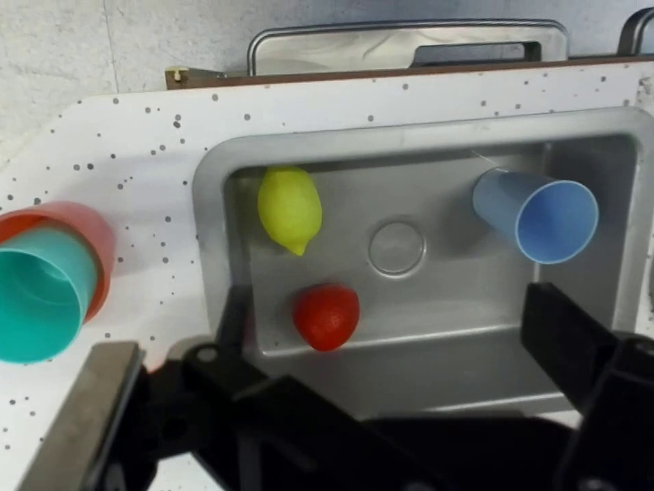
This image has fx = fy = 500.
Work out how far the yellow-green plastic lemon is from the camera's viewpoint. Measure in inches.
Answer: 11.1 inches
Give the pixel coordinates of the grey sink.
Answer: column 442, row 286
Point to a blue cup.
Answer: column 535, row 215
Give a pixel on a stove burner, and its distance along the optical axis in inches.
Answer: I don't see any stove burner in this image.
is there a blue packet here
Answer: no
